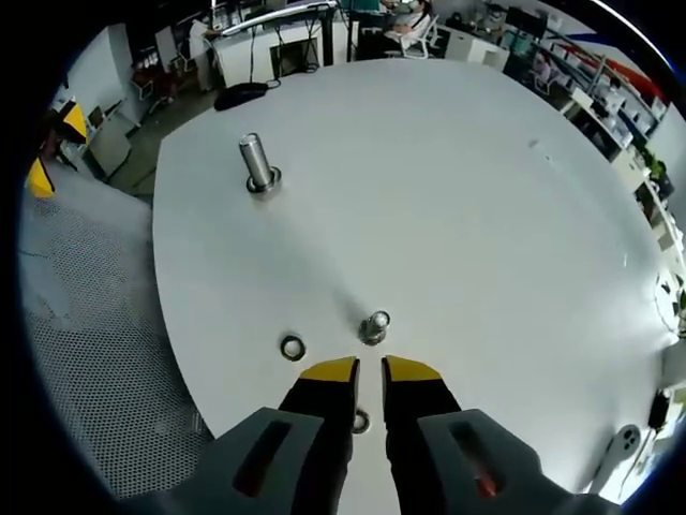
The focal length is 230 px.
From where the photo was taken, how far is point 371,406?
0.427 ft

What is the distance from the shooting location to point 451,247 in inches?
7.29

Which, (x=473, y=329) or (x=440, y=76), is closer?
(x=473, y=329)

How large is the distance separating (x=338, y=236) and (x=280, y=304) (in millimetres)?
71

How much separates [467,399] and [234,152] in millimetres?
356

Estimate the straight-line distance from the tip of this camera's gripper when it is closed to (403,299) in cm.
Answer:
4.8

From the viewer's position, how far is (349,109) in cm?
27.9

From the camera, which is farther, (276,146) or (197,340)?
(276,146)

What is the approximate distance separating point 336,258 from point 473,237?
0.125 meters

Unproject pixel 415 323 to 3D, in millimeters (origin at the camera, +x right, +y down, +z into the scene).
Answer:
(39, 47, 156)

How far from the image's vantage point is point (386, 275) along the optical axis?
172 mm

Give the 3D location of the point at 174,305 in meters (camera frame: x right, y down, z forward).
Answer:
(-0.169, 0.043, 0.150)

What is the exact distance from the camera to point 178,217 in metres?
0.191

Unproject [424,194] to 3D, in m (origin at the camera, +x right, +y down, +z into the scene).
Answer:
(0.062, -0.061, 0.209)

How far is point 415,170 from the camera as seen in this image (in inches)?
8.83

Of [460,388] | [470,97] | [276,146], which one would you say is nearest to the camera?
[460,388]

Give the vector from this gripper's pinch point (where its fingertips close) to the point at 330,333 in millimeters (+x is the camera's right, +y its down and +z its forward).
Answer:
(-33, -3, 24)

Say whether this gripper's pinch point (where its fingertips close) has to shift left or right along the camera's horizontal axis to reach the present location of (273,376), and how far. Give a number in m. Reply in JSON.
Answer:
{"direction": "left", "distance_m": 0.073}

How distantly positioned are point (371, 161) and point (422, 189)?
6.3 cm

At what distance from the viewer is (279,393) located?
5.14 inches

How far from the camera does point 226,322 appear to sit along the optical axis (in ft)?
0.489

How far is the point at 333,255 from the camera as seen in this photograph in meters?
0.177

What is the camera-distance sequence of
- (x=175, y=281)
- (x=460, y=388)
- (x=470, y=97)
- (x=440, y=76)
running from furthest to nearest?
(x=440, y=76), (x=470, y=97), (x=175, y=281), (x=460, y=388)

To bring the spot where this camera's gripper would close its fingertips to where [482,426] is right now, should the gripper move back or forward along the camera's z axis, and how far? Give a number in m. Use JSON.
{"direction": "back", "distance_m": 0.080}

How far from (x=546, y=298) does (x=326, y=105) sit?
37.7 centimetres

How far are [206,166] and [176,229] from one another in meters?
0.096
